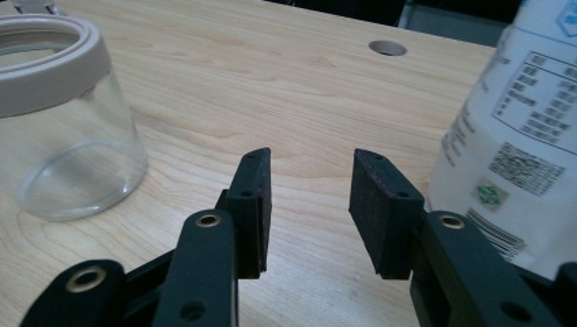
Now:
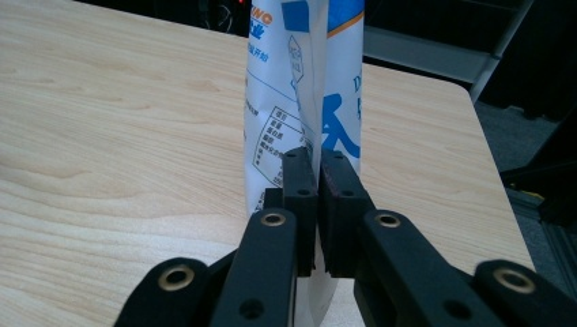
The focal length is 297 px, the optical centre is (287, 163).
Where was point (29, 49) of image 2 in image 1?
[156, 27]
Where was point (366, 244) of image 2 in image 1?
on the gripper
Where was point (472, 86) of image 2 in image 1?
hidden
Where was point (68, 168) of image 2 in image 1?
[222, 129]
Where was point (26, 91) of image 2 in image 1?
[166, 63]
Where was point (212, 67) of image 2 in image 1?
[322, 44]
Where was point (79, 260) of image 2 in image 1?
hidden
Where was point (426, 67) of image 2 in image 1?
hidden
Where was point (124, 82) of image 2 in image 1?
[245, 56]
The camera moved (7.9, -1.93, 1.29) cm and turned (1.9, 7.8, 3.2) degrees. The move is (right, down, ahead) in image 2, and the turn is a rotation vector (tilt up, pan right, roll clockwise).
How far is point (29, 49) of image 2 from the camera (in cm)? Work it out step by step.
In image 1: (156, 27)
Lens distortion: small
Without the rotation = (156, 27) rotated by (-1.9, -7.8, -3.2) degrees = (99, 38)
Shift in x = 99 − 29 = 70 px
Pixels from centre = 99 − 287 = -188 px
Depth = (focal length × move right − pixels from centre × move ahead) / shift = (297 × 7.9 − (-188) × 1.29) / 70 = (2346.3 − (-242.52)) / 70 = 2588.82 / 70 = 37.0 cm
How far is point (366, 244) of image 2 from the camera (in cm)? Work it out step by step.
In image 1: it moves with the camera, so can't triangulate
Depth by eye ≈ 6.8 cm
